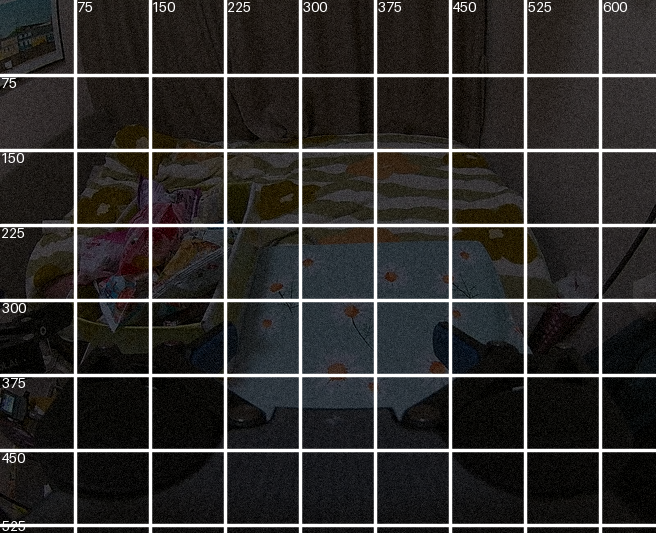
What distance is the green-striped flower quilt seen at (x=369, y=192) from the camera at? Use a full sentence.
Along the camera's viewing axis, the green-striped flower quilt seen at (x=369, y=192) is 1.002 m out.
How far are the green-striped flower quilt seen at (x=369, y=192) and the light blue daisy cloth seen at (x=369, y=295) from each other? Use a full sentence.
As the crow flies, the green-striped flower quilt seen at (x=369, y=192) to the light blue daisy cloth seen at (x=369, y=295) is 0.604 m.
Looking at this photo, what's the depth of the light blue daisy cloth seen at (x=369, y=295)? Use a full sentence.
The range from the camera to the light blue daisy cloth seen at (x=369, y=295) is 0.466 m.
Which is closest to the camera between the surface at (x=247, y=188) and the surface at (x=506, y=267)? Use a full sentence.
Of the surface at (x=247, y=188) and the surface at (x=506, y=267), the shallower in depth is the surface at (x=247, y=188).
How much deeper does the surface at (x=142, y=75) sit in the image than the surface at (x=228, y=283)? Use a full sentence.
From the camera, the surface at (x=142, y=75) is more distant than the surface at (x=228, y=283) by 0.845 m.
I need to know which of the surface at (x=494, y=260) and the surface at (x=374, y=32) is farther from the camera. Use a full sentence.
Checking the surface at (x=494, y=260) against the surface at (x=374, y=32), the farther from the camera turns out to be the surface at (x=374, y=32).
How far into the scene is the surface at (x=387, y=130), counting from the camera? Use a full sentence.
The distance from the camera to the surface at (x=387, y=130) comes out to 1.499 m.
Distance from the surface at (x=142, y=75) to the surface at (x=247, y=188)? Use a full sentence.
Taking depth into account, the surface at (x=247, y=188) and the surface at (x=142, y=75) are 1.408 m apart.
